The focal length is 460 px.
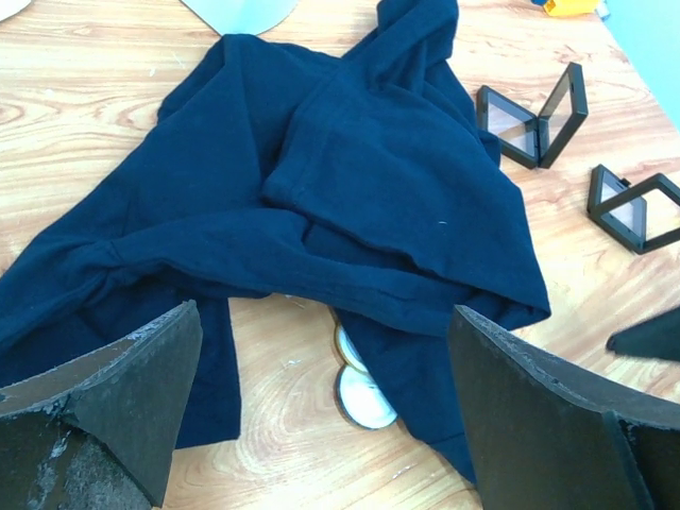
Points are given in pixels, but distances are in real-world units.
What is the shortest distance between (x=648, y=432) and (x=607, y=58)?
2.379ft

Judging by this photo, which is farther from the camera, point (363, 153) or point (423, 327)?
point (363, 153)

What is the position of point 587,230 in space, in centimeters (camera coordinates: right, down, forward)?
(23.6, -2.4, 44.3)

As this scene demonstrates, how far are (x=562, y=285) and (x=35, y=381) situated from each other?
396mm

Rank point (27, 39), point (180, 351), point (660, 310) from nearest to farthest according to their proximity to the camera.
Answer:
point (180, 351), point (27, 39), point (660, 310)

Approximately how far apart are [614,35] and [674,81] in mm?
114

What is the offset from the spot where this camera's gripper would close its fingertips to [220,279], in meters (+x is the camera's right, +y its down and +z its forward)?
(-0.051, -0.007, 0.067)

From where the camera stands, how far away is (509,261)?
0.26m

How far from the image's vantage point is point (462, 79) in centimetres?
45.8

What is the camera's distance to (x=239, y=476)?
224 mm

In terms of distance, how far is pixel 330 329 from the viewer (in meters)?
0.28

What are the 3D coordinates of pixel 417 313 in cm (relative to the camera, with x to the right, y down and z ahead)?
(4.0, 3.1, 24.4)

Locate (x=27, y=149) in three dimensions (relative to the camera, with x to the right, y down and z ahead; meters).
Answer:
(-0.170, -0.057, 0.243)

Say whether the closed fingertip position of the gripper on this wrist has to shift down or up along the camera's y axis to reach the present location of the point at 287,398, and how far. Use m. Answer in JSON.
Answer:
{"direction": "down", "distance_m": 0.060}

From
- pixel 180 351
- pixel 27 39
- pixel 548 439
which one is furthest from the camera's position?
pixel 27 39

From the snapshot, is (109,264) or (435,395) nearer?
(109,264)

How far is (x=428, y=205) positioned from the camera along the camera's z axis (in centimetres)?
27.1

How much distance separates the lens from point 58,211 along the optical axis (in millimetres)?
236

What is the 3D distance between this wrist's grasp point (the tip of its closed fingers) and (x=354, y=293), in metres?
0.09

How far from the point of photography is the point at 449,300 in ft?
0.84

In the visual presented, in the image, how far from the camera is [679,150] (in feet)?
2.02

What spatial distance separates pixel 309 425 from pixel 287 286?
0.269 ft

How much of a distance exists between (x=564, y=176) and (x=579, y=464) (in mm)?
447

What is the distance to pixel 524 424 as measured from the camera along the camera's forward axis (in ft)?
0.30

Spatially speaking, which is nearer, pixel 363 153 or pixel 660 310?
pixel 363 153

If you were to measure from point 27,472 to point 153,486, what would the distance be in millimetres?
53

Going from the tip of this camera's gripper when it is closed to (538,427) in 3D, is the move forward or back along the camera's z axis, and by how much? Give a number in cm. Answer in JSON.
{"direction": "back", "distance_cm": 6.2}
